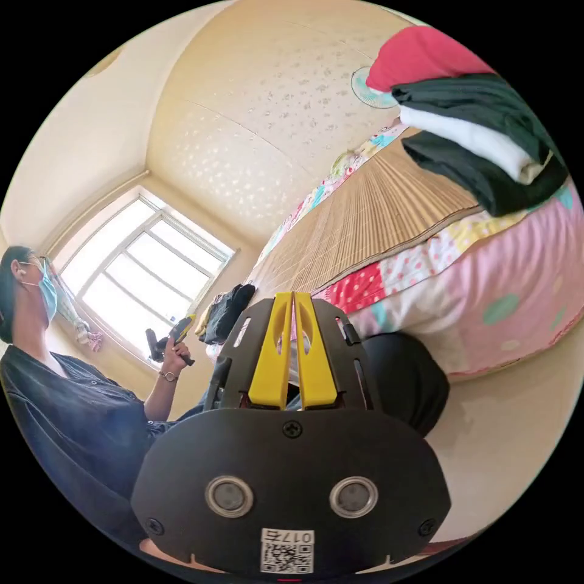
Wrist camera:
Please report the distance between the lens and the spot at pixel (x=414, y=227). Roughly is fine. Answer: Approximately 216 millimetres.
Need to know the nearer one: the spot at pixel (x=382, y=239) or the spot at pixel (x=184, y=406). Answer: That's the spot at pixel (x=382, y=239).
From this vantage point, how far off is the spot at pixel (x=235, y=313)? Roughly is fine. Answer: 848 millimetres, roughly.
